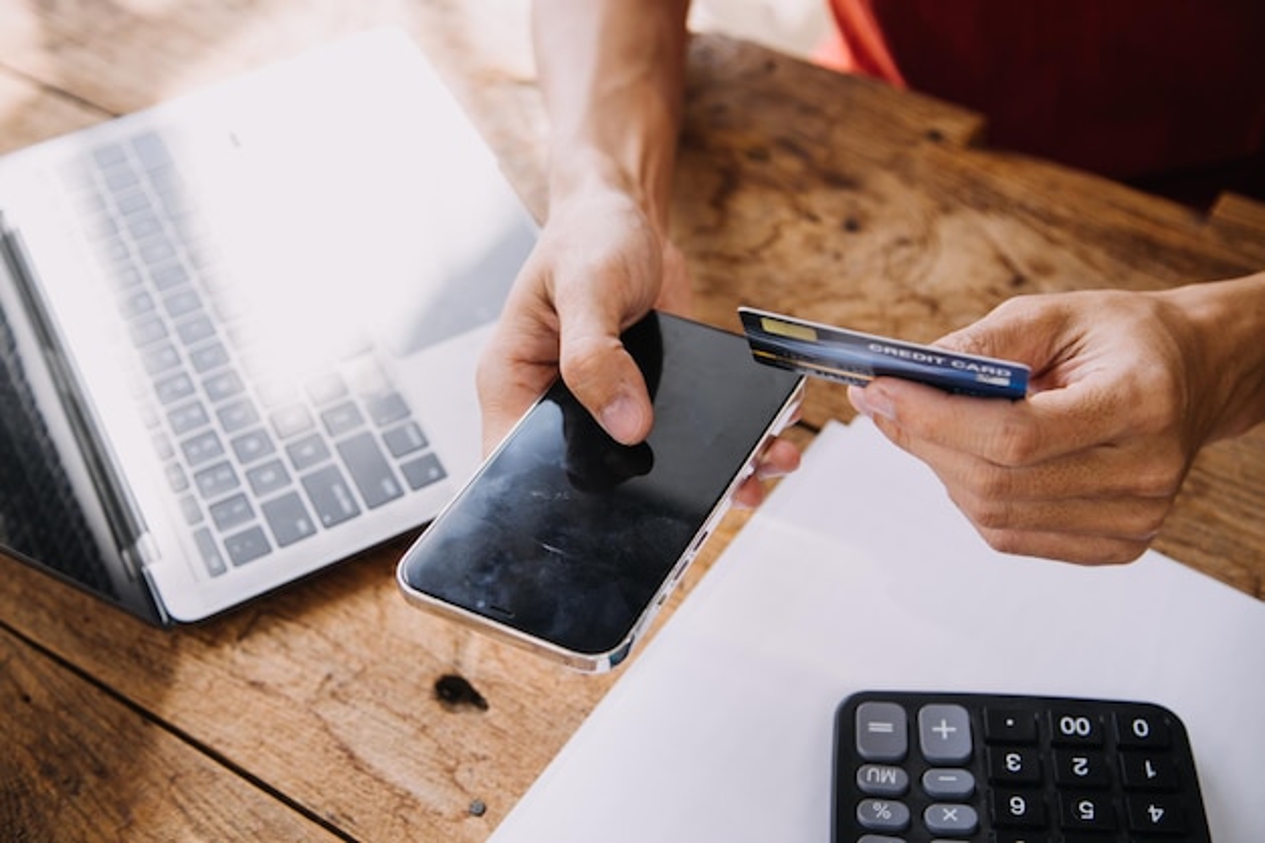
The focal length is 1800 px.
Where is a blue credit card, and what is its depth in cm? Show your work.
Position in the image: (876, 356)
Edge pixels: (746, 334), (1027, 385)
Apparent size = sqrt((1027 - 746)**2 + (385 - 334)**2) = 286 px
True size ~ 8.5 cm
Depth = focal length * true size / apparent size = 1800 * 8.5 / 286 = 53.5 cm
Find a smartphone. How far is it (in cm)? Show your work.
Position in the image: (603, 502)
Edge pixels: (457, 619), (776, 368)
Apparent size = sqrt((776 - 457)**2 + (619 - 368)**2) = 406 px
True size ~ 13.1 cm
Depth = focal length * true size / apparent size = 1800 * 13.1 / 406 = 58.1 cm
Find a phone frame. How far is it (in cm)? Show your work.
Position in the image: (663, 585)
Edge pixels: (465, 625), (801, 399)
Apparent size = sqrt((801 - 465)**2 + (625 - 399)**2) = 405 px
True size ~ 12.4 cm
Depth = focal length * true size / apparent size = 1800 * 12.4 / 405 = 55.1 cm
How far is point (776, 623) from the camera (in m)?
0.600
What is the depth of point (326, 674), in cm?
60.8
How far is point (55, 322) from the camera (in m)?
0.701
